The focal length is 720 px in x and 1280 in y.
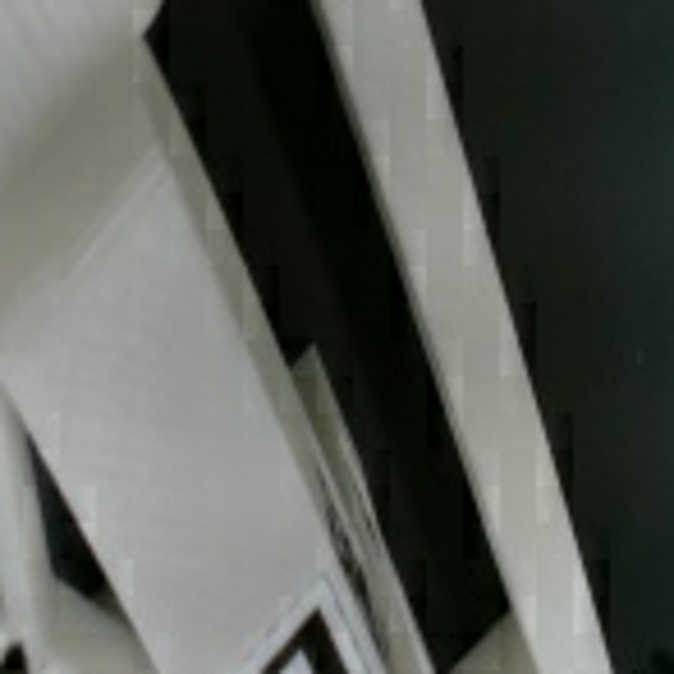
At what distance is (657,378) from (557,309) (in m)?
0.043

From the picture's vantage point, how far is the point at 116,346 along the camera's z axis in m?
0.105

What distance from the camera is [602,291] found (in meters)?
0.243

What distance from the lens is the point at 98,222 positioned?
101mm

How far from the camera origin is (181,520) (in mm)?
113

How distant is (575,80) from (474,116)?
3.2cm

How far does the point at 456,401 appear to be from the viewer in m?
0.205

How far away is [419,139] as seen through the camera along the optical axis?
0.185 meters

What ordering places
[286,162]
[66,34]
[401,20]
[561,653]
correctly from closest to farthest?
[66,34]
[401,20]
[286,162]
[561,653]

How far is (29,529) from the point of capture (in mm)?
120

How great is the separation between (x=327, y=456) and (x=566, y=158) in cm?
9.0

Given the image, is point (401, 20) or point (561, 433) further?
point (561, 433)

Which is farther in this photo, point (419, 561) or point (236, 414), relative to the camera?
point (419, 561)

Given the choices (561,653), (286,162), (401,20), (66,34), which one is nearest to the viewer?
(66,34)

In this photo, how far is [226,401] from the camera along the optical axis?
0.111 meters

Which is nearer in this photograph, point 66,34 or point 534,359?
point 66,34

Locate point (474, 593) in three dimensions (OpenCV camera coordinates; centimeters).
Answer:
(4.8, 5.1, 25.9)

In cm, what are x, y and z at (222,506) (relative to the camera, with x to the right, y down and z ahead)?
(-1.8, 1.5, 11.4)

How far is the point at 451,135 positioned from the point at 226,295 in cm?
9.3

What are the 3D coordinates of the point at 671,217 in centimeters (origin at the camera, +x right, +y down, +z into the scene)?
(10.7, -2.2, 24.2)

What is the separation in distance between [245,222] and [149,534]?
0.104m

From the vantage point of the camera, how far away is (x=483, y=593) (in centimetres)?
25.9

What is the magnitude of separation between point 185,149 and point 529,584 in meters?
0.147
